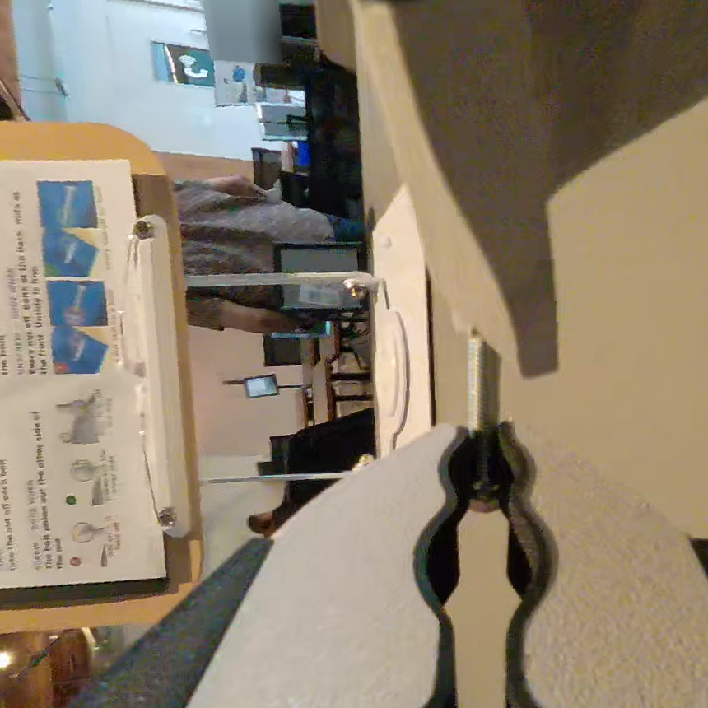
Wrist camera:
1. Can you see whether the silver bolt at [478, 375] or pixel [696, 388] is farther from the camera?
pixel [696, 388]
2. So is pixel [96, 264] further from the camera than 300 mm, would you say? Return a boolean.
true
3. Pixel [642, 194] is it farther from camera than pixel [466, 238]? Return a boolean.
true
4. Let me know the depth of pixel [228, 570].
91 mm
